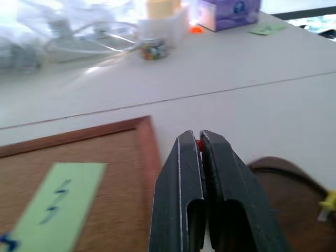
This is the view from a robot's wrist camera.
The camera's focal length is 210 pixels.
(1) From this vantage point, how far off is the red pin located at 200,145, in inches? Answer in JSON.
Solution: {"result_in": 3.3}
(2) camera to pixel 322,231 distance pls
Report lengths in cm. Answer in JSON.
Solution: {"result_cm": 12.9}
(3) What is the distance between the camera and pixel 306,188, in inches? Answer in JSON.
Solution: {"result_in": 5.9}
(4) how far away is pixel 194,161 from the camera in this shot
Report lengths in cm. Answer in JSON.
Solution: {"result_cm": 7.1}
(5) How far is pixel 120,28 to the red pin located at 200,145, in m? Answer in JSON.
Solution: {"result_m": 0.427}
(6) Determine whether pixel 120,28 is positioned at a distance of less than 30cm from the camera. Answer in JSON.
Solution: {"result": false}
